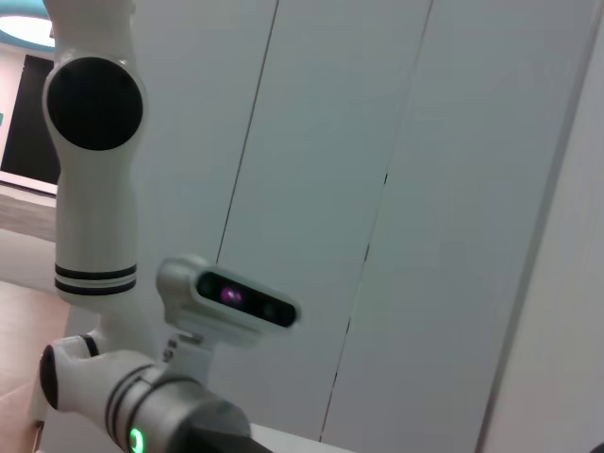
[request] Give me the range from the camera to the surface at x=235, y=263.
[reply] approx. 119.4 cm
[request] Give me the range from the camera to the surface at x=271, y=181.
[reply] approx. 117.5 cm
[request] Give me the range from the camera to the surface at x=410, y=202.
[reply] approx. 118.3 cm
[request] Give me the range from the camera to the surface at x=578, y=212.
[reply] approx. 102.3 cm
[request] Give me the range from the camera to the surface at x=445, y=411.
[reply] approx. 122.9 cm
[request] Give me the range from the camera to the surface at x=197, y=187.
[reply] approx. 114.9 cm
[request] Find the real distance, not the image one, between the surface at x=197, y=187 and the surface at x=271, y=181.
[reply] approx. 14.9 cm
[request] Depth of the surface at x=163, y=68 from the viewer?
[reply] approx. 112.1 cm
